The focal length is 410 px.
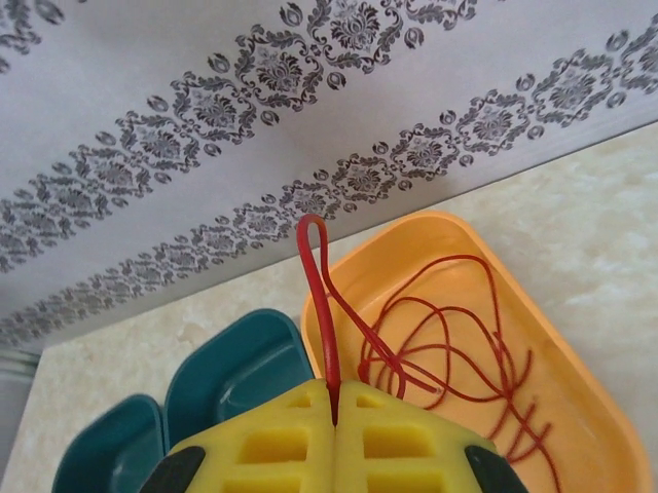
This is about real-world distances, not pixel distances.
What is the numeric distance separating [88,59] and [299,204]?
0.207 metres

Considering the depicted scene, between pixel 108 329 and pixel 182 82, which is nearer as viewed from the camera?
pixel 182 82

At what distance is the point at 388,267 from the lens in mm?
373

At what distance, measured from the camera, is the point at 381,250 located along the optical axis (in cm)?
35.6

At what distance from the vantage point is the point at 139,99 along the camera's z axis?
0.950ft

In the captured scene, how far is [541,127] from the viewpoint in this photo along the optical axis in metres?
0.335

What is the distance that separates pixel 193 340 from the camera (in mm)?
507

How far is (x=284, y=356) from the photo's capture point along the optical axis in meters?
0.418

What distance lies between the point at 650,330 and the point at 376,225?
9.79 inches

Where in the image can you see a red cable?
[327,308]

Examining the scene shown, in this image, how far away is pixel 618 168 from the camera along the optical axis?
331 mm

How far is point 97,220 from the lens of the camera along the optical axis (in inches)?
15.96

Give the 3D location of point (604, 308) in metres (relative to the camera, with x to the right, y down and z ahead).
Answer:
(0.202, 0.043, 0.295)

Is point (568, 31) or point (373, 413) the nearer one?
point (373, 413)

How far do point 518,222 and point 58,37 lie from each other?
0.369 meters

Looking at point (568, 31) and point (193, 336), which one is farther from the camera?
point (193, 336)

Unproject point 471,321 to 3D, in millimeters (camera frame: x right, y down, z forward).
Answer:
(118, 59, 336)

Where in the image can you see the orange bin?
[524,318]

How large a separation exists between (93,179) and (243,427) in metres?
0.359
